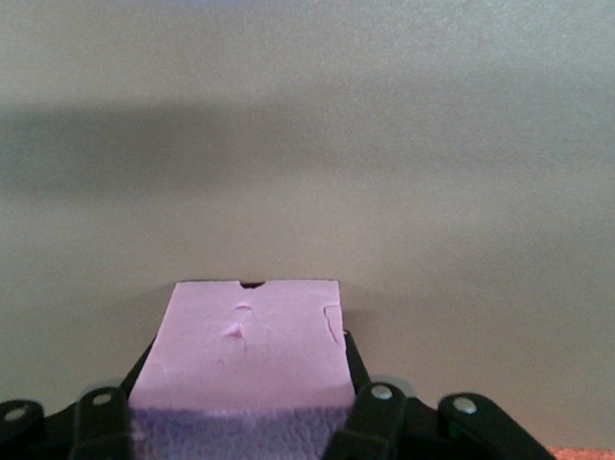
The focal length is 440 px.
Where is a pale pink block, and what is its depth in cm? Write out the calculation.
Pixel: (236, 348)
Edges: (153, 347), (344, 345)
Size in the image = sqrt((344 - 153)**2 + (347 - 345)**2) = 191 px
Physical size ~ 5.6 cm
Depth = focal length * physical size / size in the image = 440 * 5.6 / 191 = 12.9 cm
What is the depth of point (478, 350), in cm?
17.5
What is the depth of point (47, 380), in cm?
18.6
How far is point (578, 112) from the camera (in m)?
0.146
